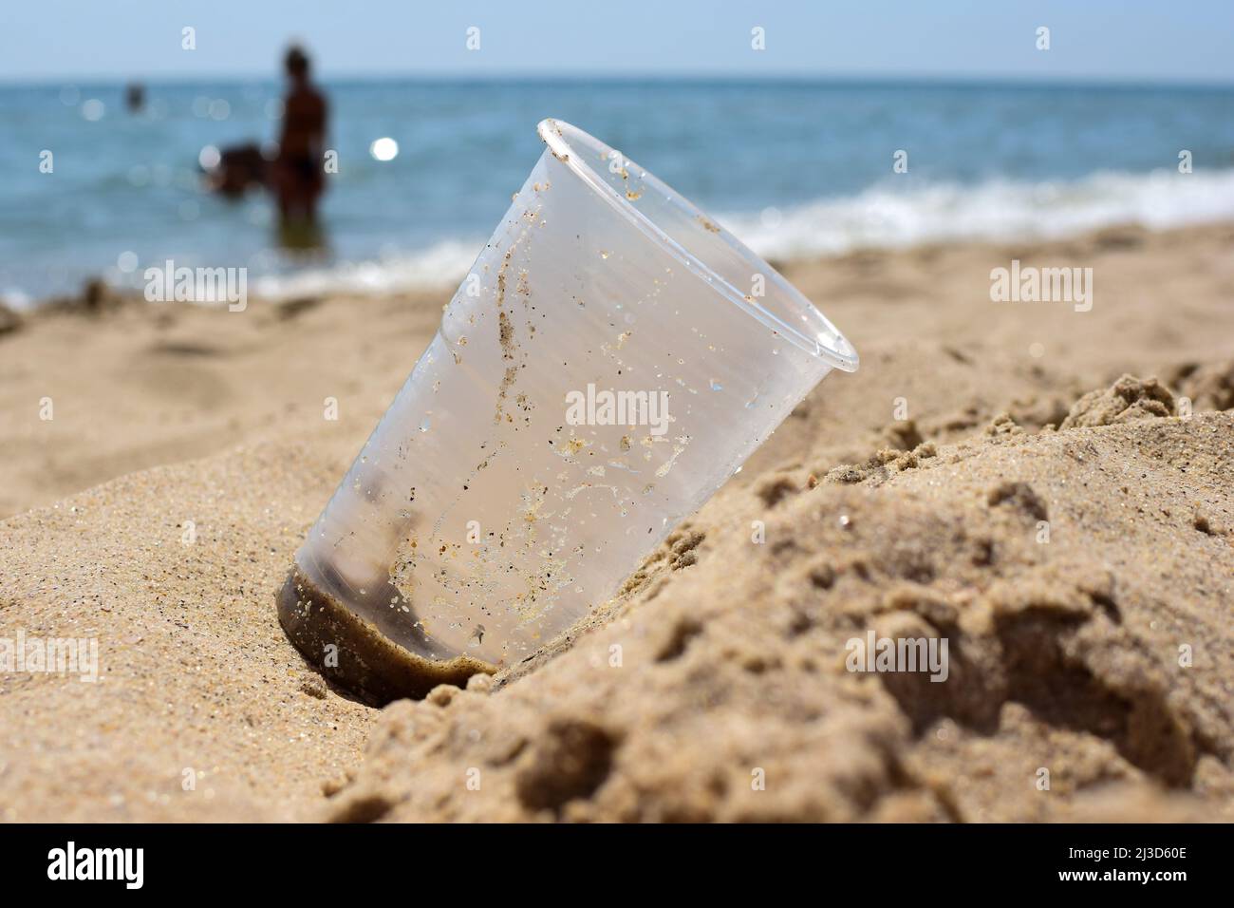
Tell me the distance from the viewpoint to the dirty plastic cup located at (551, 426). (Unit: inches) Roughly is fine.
~11 inches

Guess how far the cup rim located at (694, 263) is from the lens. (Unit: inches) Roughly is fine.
~11 inches

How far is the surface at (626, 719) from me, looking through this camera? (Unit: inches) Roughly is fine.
~9 inches

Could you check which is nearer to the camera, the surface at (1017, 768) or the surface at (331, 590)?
The surface at (1017, 768)

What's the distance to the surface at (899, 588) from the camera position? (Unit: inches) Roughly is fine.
~10 inches

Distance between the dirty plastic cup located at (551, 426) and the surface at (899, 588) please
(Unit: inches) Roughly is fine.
~3 inches

